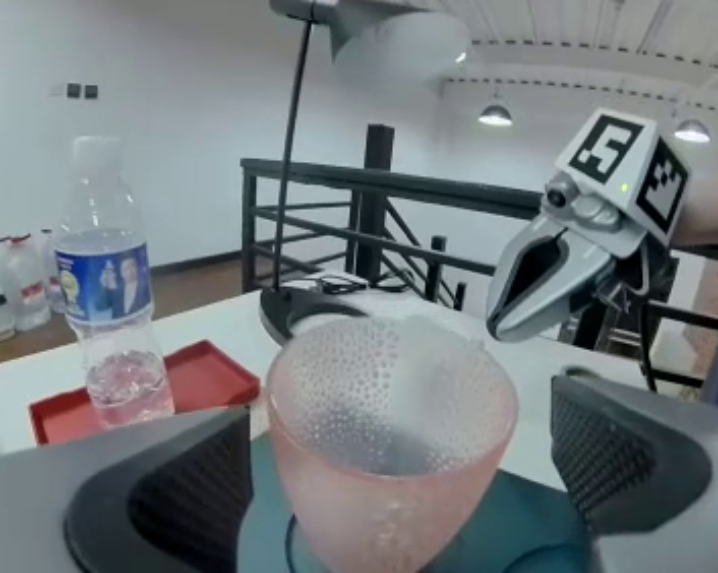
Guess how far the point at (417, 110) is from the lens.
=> Around 432.8 cm
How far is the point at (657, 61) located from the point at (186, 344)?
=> Around 483.7 cm
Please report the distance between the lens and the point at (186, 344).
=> Around 37.1 cm
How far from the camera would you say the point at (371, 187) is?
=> Around 96.7 cm
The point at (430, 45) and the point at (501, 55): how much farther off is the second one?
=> Around 276.8 cm
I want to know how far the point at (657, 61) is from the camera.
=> Around 200.0 cm
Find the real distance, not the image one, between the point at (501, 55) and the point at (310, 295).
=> Around 432.2 cm
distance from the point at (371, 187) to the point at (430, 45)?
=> Around 72.4 cm
